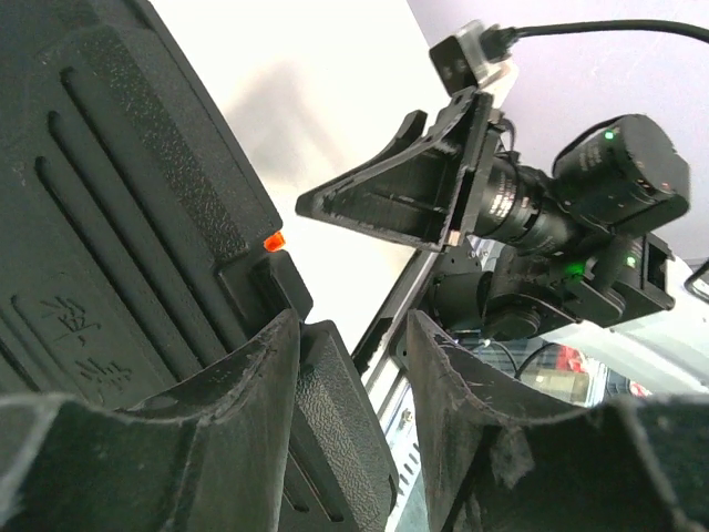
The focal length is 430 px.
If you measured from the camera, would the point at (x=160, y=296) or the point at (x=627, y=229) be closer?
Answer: The point at (x=160, y=296) is closest.
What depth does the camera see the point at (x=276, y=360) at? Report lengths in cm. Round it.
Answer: The point at (x=276, y=360) sits about 10 centimetres away.
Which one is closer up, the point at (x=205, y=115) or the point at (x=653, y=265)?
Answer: The point at (x=205, y=115) is nearer the lens.
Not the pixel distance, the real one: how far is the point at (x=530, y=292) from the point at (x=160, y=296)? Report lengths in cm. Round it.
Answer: Close to 32 centimetres.
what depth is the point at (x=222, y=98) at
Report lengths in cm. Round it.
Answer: It's roughly 33 centimetres from the lens.
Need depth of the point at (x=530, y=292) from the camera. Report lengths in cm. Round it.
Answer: 37 centimetres or so.
